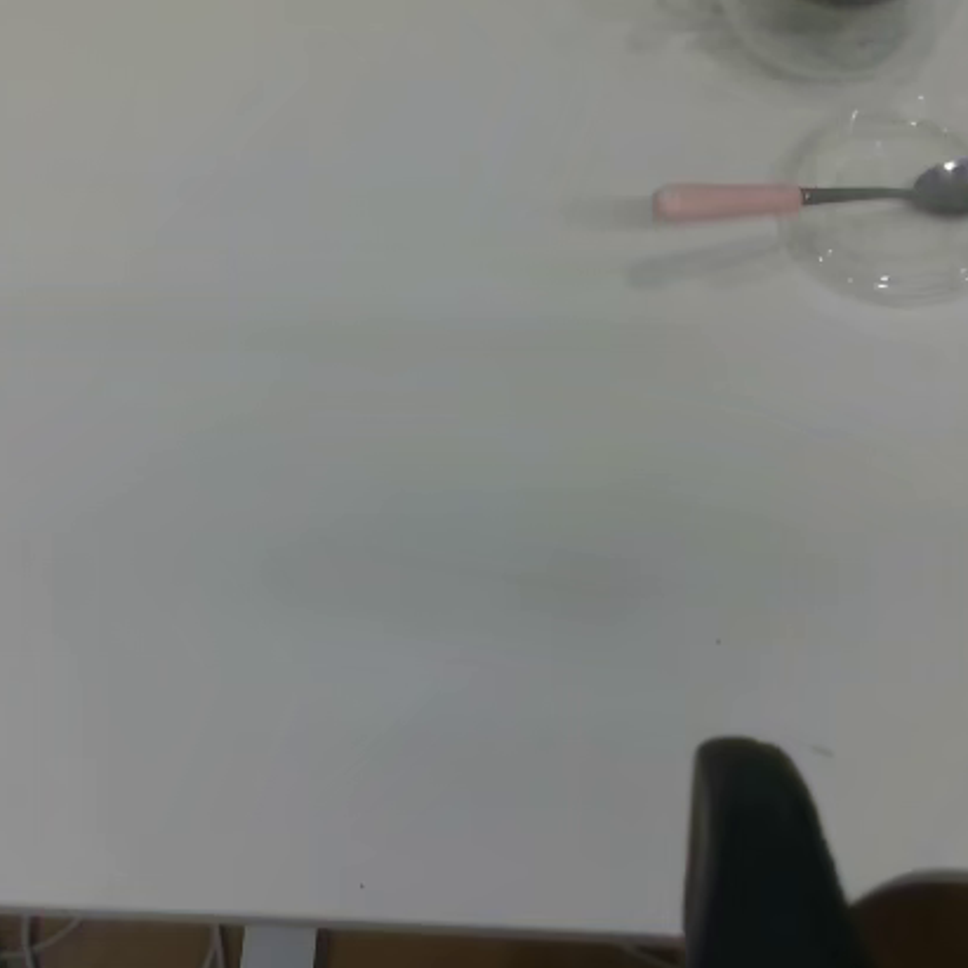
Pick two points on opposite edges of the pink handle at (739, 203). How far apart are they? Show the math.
Real size ~ 5.7 cm
Edge pixels: (653, 203), (801, 203)
Size in pixels = 801 - 653 = 148 px
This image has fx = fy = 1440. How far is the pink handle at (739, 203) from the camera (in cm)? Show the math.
Distance from the camera = focal length * real size / size in pixels = 1440 * 5.7 / 148 = 55.5 cm
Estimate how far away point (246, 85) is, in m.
0.596
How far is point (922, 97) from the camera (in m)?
0.581
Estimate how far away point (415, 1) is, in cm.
61.2
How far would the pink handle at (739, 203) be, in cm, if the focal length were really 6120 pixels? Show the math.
Distance from the camera = focal length * real size / size in pixels = 6120 * 5.7 / 148 = 235.7 cm
